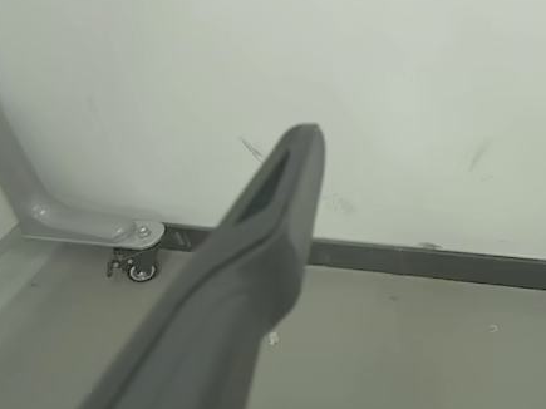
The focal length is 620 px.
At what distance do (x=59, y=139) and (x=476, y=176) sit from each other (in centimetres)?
53.8

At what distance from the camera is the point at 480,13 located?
50.6 centimetres

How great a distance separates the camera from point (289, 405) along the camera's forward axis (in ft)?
2.29

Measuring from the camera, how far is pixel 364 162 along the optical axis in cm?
68.3

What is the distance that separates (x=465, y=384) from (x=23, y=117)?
63.1cm

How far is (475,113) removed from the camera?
579 mm

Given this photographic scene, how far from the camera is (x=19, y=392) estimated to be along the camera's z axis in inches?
32.06

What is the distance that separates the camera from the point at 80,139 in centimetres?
85.1

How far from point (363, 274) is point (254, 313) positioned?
2.391 ft

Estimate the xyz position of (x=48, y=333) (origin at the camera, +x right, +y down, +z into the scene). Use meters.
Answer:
(-0.270, 0.156, 0.878)

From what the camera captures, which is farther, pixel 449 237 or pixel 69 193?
pixel 69 193

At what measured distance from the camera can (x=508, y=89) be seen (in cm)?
54.5

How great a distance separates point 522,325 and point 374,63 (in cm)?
34.5

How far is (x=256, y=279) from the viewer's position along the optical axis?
0.291 ft

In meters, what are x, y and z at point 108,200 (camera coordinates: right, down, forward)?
(-0.214, -0.010, 0.914)

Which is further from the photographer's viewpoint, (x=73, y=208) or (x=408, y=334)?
(x=73, y=208)

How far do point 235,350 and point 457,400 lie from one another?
62.1 cm

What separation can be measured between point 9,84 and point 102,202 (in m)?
0.19

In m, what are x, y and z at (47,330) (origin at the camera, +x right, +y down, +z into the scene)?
(-0.272, 0.152, 0.879)

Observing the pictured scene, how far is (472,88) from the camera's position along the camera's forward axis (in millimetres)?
561

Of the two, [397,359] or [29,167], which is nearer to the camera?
[397,359]
